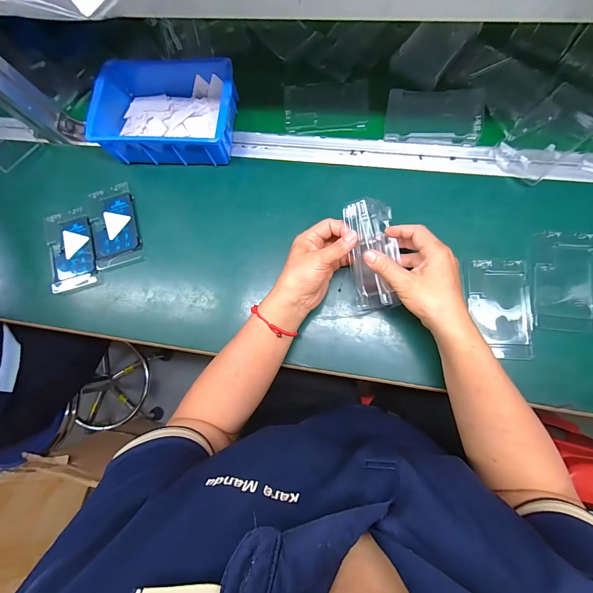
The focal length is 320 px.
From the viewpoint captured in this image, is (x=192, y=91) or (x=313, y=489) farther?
(x=192, y=91)

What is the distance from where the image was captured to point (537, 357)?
399mm

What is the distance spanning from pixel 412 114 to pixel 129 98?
17.15 inches

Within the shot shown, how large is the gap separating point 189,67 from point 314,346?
0.439m

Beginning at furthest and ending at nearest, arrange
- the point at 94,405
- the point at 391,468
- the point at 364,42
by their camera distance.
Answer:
1. the point at 94,405
2. the point at 364,42
3. the point at 391,468

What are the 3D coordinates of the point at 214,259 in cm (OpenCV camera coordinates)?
(-12.1, -5.5, 47.0)

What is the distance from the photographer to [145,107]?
19.45 inches

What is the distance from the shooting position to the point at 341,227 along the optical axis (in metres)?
0.375

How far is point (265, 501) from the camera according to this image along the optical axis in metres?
0.228

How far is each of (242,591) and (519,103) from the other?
0.595 meters

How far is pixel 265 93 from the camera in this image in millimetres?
492

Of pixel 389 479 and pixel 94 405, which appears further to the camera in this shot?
pixel 94 405

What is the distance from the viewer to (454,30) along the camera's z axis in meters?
0.451

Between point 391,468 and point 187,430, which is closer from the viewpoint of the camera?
point 391,468

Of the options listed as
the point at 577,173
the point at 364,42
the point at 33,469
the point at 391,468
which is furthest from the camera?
the point at 33,469

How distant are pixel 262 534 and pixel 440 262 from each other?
11.13 inches

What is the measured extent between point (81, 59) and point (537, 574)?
833 millimetres

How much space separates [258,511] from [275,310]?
7.78 inches

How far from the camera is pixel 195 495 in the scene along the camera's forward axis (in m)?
0.228

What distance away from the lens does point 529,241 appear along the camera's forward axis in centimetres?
41.4

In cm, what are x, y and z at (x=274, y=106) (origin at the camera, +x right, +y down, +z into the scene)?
(-3.3, -29.2, 48.8)

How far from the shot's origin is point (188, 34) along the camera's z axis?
0.514m

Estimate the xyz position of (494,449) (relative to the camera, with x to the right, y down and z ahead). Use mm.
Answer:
(207, 160, 332)
